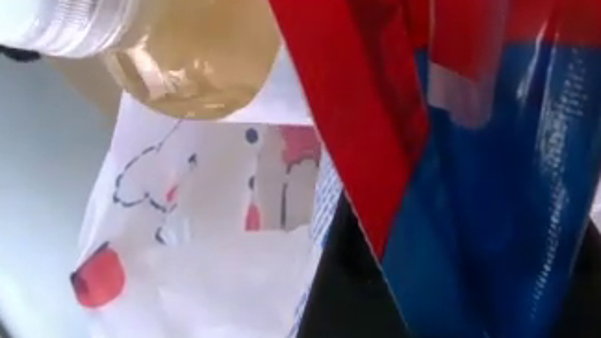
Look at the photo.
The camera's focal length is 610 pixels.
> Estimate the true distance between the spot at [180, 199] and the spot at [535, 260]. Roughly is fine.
232 millimetres
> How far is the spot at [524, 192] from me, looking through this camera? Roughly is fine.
61 millimetres
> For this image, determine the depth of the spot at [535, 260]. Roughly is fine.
63 millimetres
